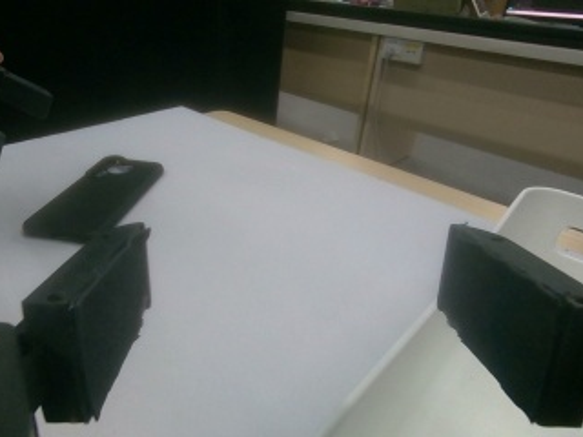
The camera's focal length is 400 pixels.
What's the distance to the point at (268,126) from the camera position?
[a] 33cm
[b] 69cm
b
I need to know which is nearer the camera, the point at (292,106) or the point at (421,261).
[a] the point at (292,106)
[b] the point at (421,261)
b
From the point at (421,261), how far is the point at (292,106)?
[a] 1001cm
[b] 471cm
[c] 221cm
c
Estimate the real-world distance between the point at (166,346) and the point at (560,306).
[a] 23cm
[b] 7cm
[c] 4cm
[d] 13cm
a
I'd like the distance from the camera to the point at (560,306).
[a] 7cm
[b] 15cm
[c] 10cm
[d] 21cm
a
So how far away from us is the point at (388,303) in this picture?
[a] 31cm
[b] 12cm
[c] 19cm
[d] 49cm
a
